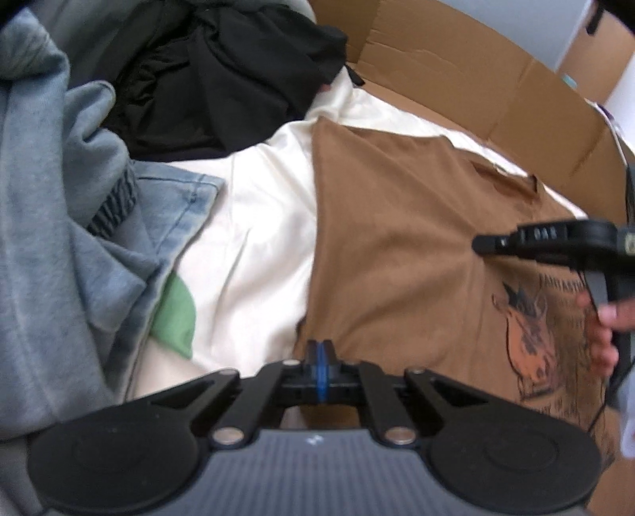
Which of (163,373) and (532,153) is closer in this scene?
(163,373)

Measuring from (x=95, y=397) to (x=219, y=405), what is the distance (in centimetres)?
6.0

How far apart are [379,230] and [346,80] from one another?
216 mm

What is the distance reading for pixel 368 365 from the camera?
0.107 meters

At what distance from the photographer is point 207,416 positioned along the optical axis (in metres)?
0.068

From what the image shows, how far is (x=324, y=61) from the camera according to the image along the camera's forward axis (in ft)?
0.772

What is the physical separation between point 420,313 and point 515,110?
1.599 feet

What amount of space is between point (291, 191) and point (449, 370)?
0.155 metres

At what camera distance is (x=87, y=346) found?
0.083 m

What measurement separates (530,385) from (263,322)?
19.6 centimetres

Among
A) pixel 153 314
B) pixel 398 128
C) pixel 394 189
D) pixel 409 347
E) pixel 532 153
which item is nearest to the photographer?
pixel 153 314

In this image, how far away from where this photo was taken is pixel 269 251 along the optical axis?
0.166m

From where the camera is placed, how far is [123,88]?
18.1 centimetres

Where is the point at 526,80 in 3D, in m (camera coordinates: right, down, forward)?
(0.375, -0.342, 0.315)

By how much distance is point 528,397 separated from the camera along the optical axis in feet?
0.509

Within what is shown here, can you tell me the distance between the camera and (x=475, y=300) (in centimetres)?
19.0

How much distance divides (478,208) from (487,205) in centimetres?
2.1

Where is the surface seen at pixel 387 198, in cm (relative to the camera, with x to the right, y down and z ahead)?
(6.0, -6.1, 21.8)

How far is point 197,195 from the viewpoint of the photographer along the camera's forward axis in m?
0.168

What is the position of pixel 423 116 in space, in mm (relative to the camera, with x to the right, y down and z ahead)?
(187, -267, 411)

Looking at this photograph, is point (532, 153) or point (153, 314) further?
point (532, 153)

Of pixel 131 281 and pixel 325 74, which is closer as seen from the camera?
pixel 131 281

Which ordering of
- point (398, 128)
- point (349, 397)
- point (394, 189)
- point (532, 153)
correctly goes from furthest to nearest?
point (532, 153) → point (398, 128) → point (394, 189) → point (349, 397)
